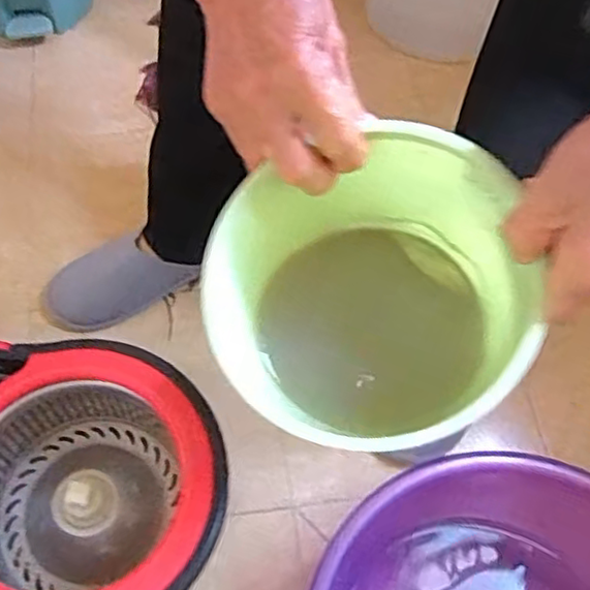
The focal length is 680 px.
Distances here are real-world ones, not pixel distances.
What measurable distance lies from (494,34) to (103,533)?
21.11 inches

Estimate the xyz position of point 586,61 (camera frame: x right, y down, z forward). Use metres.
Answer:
(0.192, -0.155, 0.488)

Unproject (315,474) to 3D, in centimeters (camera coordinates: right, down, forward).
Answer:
(2.0, 20.5, 76.1)

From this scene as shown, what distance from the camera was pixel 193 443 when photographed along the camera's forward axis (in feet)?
1.781

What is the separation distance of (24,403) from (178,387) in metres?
0.140

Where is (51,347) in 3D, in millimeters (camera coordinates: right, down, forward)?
(-217, 47, 576)

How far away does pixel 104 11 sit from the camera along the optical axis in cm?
110.9

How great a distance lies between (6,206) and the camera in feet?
2.989

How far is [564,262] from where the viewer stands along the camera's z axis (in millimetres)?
338

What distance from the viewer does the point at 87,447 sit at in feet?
2.086

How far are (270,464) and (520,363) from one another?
459mm

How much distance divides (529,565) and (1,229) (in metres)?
0.775

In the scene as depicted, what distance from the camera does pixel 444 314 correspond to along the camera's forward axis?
52.1 cm

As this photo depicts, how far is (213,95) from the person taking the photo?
39.4cm

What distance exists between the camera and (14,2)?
3.438 ft

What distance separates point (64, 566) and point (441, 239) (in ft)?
1.385

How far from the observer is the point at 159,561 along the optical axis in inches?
19.25
